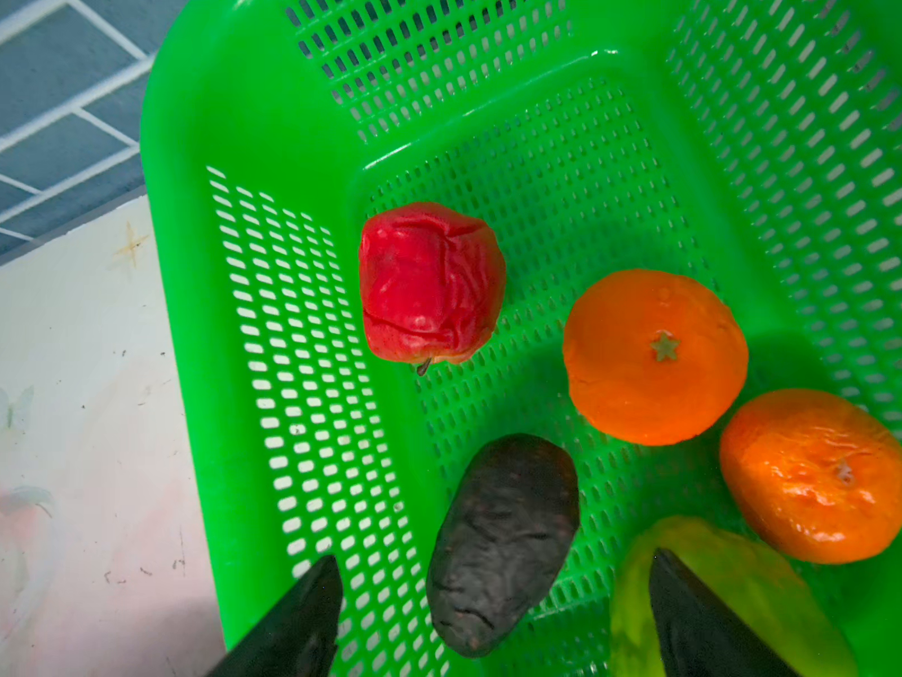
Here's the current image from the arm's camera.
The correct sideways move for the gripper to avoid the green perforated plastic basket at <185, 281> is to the right.
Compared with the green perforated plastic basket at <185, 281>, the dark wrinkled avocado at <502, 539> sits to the right in the photo.
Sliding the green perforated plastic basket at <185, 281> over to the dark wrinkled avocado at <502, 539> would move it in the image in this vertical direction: down.
